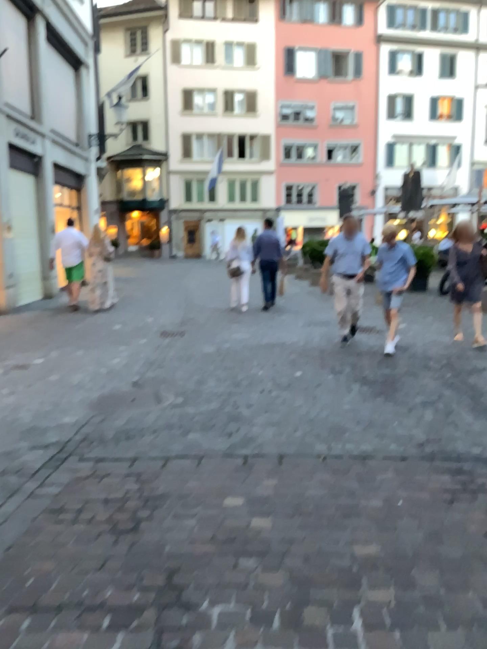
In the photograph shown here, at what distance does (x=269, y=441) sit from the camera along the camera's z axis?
3.47 meters

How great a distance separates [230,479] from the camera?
292 centimetres

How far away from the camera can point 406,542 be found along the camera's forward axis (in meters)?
2.27

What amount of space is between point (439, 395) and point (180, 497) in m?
2.47

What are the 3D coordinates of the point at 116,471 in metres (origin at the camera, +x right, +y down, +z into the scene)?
(-0.72, 0.88, 3.11)

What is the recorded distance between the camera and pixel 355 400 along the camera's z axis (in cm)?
424

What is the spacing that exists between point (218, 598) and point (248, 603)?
0.11 meters

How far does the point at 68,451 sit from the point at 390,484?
1980 millimetres

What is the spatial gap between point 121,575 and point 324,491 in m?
1.09

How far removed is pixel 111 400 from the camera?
449cm

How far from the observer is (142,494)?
280 centimetres

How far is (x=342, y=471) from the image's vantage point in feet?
9.80

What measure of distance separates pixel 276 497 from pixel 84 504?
38.1 inches

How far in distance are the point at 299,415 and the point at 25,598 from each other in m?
2.28

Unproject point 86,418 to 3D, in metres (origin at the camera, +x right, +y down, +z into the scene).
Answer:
(-1.17, 0.76, 4.08)

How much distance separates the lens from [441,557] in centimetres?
217

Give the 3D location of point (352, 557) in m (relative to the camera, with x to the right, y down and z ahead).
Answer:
(0.44, 0.96, 2.16)

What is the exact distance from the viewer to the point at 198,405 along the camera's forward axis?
4266mm
